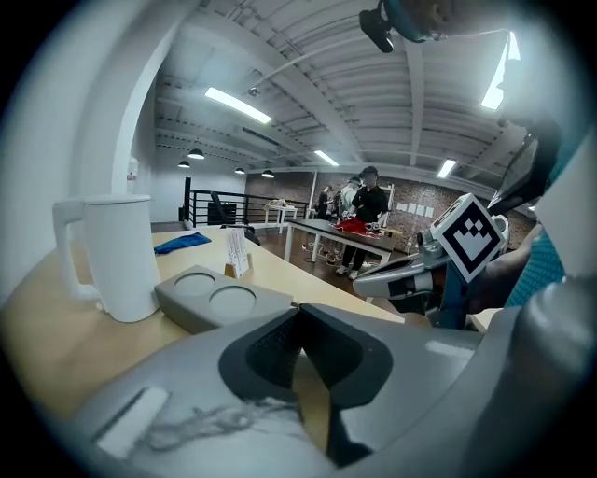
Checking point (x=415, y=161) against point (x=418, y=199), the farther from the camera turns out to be point (x=418, y=199).
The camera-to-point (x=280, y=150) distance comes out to 4.4m.
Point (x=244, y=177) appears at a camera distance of 5.8m.
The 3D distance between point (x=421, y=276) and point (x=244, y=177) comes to 6.7m.
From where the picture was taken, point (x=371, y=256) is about 3.2m away.
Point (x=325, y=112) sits 2.0m from the camera.
